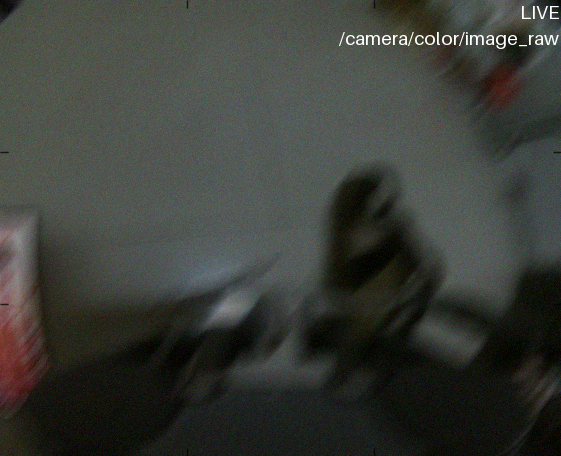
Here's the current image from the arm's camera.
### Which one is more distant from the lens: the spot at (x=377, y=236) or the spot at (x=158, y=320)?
the spot at (x=377, y=236)

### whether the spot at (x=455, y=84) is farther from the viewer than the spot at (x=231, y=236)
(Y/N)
Y

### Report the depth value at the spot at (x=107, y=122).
172mm

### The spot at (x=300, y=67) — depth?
311mm

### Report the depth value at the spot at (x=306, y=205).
273mm

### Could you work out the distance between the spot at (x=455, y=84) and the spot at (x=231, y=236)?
1719mm

